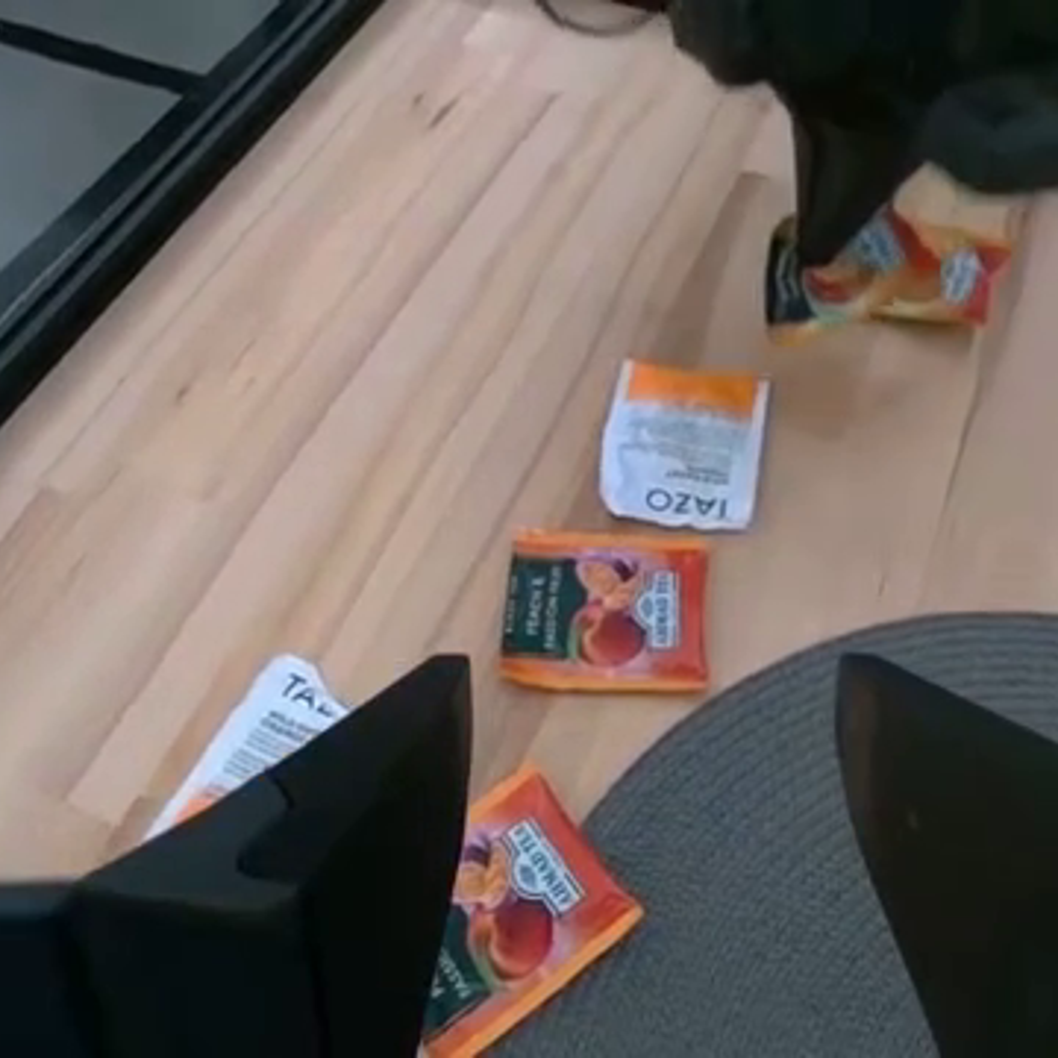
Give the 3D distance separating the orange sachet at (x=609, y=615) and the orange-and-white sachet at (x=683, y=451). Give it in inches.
Roughly 3.2 in
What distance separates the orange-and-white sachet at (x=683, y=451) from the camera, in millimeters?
Roughly 392 mm
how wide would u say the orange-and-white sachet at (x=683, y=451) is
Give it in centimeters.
Roughly 6.5 cm
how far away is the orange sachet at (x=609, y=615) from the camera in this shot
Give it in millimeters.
Roughly 356 mm
